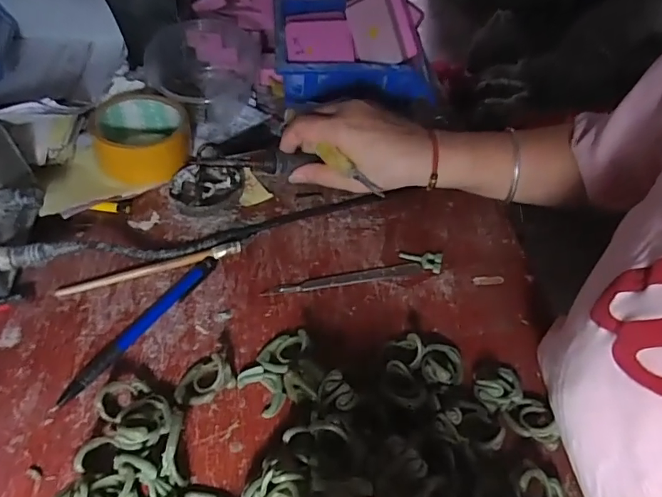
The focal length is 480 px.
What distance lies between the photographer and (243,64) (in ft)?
1.853

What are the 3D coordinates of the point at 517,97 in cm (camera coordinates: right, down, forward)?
(77.6, -63.0, 198.0)

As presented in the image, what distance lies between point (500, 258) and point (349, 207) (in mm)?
142

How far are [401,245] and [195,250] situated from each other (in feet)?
0.577

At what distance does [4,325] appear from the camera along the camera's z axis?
0.346 meters

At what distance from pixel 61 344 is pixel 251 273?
141 mm

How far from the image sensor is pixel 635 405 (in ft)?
0.636

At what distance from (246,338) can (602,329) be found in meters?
0.224

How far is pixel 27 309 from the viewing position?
1.157 feet

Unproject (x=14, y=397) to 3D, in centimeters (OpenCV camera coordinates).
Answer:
(-20.0, 9.4, 30.6)

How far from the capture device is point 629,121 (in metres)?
0.319

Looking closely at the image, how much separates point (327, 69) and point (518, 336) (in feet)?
1.019

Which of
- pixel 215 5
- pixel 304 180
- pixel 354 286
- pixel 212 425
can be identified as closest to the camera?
pixel 212 425

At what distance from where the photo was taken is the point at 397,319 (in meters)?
0.365

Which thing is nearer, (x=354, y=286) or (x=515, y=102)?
(x=354, y=286)

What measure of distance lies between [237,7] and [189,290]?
407mm

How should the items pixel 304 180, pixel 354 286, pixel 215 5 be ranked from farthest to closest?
pixel 215 5
pixel 304 180
pixel 354 286

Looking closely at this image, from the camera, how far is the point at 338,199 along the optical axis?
1.491 feet

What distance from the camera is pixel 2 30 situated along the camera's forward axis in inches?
18.24

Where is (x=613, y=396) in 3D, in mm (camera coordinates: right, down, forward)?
(117, 61, 202)

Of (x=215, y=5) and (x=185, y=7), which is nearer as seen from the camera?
(x=185, y=7)

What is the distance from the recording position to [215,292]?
0.372 m

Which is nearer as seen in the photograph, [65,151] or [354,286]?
[354,286]
